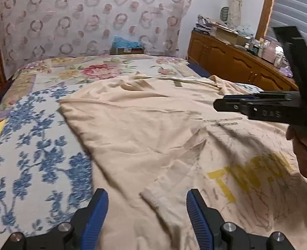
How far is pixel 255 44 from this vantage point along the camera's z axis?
5.275ft

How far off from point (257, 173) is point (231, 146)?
56mm

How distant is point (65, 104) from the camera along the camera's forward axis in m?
0.244

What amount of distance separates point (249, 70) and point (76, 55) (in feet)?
6.020

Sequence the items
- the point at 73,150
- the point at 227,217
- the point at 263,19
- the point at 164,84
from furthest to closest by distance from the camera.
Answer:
1. the point at 263,19
2. the point at 164,84
3. the point at 73,150
4. the point at 227,217

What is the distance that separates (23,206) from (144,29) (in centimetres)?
216.6

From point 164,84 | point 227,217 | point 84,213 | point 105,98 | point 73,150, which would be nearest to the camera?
point 84,213

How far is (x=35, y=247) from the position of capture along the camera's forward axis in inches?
2.10

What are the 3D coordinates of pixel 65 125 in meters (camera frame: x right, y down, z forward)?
(-0.124, -0.003, 0.225)

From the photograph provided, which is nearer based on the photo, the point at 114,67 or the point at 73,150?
the point at 73,150

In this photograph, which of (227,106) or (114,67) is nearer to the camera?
(227,106)

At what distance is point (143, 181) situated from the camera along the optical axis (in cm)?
17.0

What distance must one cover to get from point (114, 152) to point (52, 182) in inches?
3.03

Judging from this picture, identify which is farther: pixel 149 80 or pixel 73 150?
pixel 149 80

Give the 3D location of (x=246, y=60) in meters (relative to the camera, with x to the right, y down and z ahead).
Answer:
(0.898, -0.646, 1.463)

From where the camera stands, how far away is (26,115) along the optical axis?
0.230m

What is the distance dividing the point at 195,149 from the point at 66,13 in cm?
200.5

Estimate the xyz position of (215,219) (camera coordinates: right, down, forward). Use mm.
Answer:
(34, 49, 80)

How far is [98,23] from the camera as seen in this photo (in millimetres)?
1676

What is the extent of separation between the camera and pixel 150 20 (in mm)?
1854

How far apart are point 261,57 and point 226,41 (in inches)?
16.33

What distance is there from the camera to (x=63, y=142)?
7.86 inches

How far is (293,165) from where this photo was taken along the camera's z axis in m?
0.229
